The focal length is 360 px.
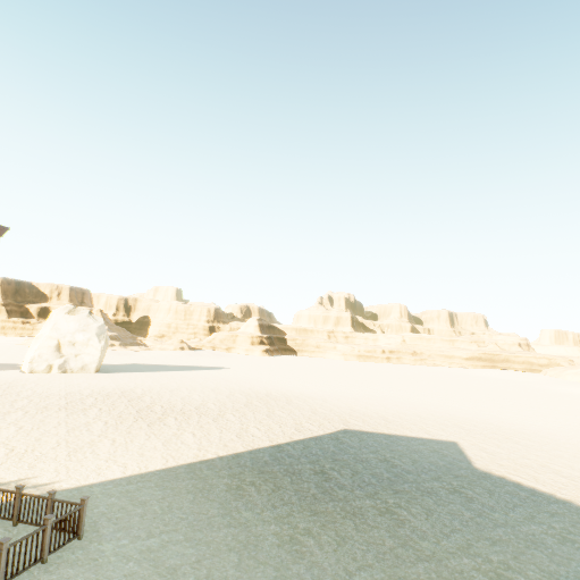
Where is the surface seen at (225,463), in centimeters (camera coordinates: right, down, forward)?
(-265, 736, 1488)

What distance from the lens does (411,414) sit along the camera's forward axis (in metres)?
27.3

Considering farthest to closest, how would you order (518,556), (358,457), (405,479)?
(358,457) > (405,479) > (518,556)

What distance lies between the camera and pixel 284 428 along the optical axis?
69.2ft

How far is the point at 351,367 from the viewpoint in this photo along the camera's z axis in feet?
239

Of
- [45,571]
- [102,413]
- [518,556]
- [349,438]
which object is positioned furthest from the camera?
[102,413]

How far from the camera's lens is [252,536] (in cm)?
950

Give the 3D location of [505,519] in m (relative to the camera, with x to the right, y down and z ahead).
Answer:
(7.12, 7.61, 10.95)

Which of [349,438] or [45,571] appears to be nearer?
[45,571]

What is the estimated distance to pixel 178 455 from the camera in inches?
613

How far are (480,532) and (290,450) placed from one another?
9.08 meters

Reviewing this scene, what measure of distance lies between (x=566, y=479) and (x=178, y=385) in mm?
30669

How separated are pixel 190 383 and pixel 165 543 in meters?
29.0

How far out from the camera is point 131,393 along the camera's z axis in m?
29.6

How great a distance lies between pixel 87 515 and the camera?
10.3 metres

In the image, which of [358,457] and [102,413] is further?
[102,413]

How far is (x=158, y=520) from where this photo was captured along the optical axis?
401 inches

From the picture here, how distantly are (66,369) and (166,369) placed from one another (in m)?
11.8

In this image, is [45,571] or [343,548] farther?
[343,548]

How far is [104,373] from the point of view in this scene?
39.9 meters

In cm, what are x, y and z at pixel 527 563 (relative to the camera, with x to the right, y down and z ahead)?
(624, 722, 860)

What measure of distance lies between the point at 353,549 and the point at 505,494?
308 inches

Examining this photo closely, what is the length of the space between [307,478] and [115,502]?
6.61 m
